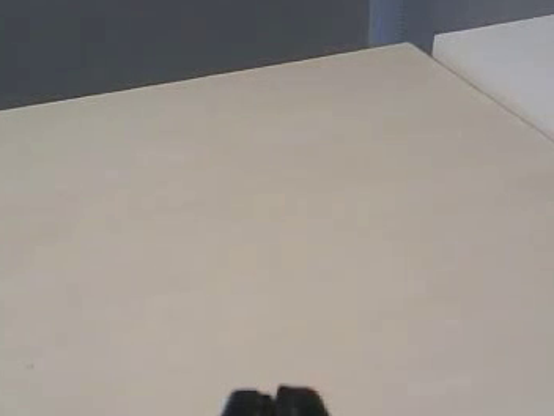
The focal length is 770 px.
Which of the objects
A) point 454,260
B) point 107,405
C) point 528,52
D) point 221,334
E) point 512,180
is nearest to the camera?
point 107,405

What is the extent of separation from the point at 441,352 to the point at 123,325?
0.168m

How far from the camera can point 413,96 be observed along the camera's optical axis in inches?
25.51

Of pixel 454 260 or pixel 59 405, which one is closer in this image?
pixel 59 405

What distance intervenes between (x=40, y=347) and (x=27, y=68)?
1.541 feet

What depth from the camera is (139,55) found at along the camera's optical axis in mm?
843

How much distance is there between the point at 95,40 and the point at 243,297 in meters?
0.477

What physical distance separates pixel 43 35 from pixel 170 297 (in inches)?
18.00

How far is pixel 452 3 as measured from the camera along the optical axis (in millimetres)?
1017

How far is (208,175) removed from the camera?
55.0cm

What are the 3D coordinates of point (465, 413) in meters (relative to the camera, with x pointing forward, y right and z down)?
(0.353, 0.086, 0.094)

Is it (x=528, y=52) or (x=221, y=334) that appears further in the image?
(x=528, y=52)

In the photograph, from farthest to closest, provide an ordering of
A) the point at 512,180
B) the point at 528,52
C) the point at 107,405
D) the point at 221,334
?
the point at 528,52 → the point at 512,180 → the point at 221,334 → the point at 107,405

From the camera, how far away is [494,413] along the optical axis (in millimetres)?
352

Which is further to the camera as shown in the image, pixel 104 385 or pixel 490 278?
pixel 490 278

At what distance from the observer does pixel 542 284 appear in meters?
0.431

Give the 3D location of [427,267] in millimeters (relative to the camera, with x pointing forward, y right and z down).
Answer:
(449, 87, 34)

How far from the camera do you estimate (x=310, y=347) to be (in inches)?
15.55

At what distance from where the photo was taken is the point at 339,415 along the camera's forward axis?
35.5cm

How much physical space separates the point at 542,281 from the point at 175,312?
0.672 feet

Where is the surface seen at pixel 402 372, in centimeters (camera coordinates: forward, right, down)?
(37.7, 6.1, 8.1)

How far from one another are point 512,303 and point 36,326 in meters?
0.257

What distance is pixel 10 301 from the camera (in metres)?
0.436
